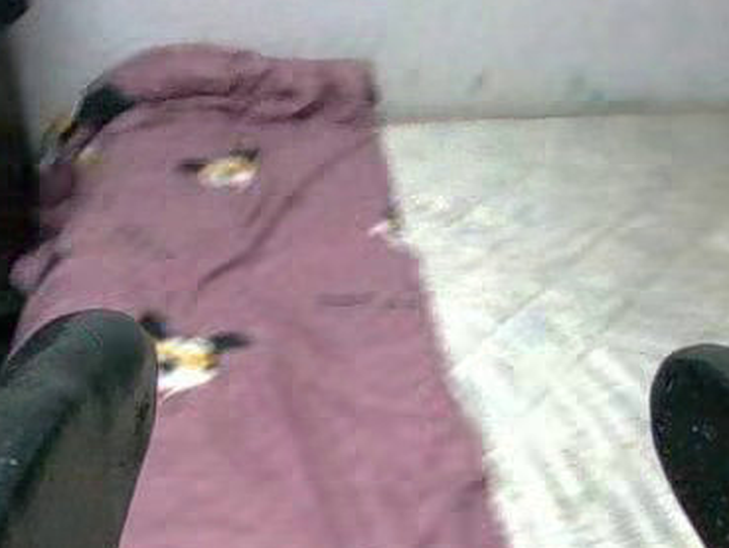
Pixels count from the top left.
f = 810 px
Q1. What's the distance from my viewpoint to the spot at (392, 436)? I need it in cm.
A1. 65.6 centimeters

Q2. Is the camera closer to the spot at (726, 281) than to the spot at (131, 194)? Reply YES or NO.
A2. YES

Q3. Find the depth of the spot at (267, 266). I need it in cm.
A3. 91.6 centimeters

Q4. Compare the depth of the spot at (635, 307) and the spot at (540, 394). Which is farther?
A4. The spot at (635, 307)

